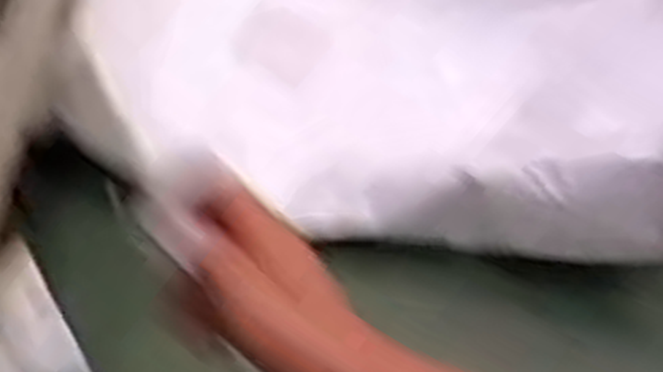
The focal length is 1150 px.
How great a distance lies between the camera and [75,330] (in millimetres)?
1113

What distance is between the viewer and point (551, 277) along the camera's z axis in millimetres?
1200

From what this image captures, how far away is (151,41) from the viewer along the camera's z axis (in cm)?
134.8

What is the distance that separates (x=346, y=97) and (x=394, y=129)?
0.072 metres

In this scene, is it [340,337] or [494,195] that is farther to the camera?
[494,195]

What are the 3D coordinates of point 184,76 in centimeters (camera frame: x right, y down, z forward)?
(-17.3, -12.9, 134.8)

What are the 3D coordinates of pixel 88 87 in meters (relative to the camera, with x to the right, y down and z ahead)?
(-0.277, -0.112, 1.296)

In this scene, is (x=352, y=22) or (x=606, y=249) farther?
(x=352, y=22)

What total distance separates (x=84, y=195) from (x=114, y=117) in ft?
0.345

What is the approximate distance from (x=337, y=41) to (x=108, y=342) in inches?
20.26

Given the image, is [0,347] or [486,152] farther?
[486,152]

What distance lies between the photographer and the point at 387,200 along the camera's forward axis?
3.983ft

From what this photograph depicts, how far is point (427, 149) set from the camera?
1408 millimetres

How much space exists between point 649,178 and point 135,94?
554 millimetres

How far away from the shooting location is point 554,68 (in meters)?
1.409

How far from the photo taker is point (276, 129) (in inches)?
53.28

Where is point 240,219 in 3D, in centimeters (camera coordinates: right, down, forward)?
(-4.7, 1.7, 59.2)

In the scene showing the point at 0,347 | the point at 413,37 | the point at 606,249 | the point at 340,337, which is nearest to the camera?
the point at 340,337

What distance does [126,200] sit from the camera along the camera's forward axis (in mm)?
1296

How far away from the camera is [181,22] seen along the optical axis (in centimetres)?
139.6

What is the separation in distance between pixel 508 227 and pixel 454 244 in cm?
6.2

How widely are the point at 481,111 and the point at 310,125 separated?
208mm

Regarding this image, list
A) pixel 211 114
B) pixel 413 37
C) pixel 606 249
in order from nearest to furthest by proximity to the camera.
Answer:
pixel 606 249
pixel 211 114
pixel 413 37
